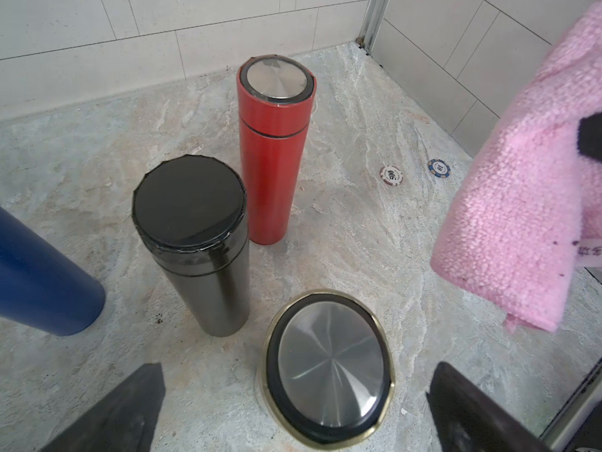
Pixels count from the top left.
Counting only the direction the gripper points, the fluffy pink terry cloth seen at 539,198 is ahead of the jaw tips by 6.5 centimetres.
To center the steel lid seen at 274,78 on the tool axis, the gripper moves 1.6 centimetres left and 7.7 centimetres up.
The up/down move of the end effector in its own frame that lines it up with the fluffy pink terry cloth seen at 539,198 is 3.1 centimetres up.
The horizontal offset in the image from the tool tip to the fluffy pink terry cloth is 12.1 centimetres right.
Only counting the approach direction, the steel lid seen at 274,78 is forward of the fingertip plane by 18.1 centimetres.
